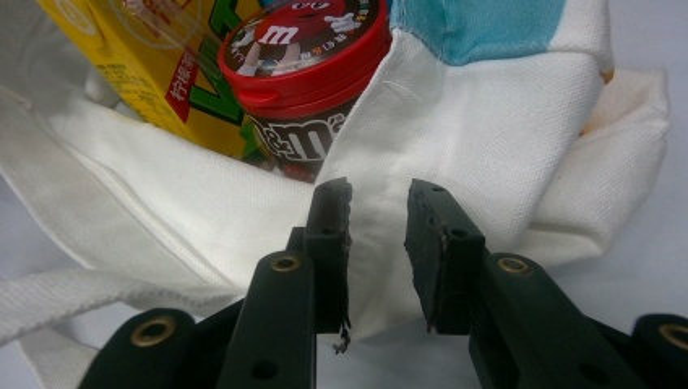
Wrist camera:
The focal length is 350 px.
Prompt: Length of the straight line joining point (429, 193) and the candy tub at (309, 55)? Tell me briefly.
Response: About 5.9 centimeters.

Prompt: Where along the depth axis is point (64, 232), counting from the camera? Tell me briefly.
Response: The camera is 14.9 centimeters from point (64, 232).

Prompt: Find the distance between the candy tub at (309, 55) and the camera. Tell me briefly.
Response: It's roughly 11.0 centimeters from the lens.

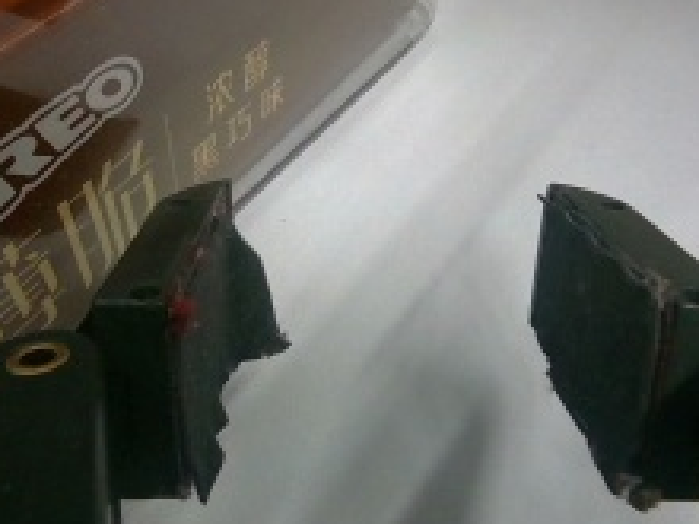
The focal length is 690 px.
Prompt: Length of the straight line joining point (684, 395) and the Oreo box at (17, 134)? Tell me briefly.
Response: About 7.6 centimeters.

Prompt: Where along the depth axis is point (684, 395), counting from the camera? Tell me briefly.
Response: The camera is 6.8 centimeters from point (684, 395).

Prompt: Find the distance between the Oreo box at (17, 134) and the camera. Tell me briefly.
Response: It's roughly 7.7 centimeters from the lens.

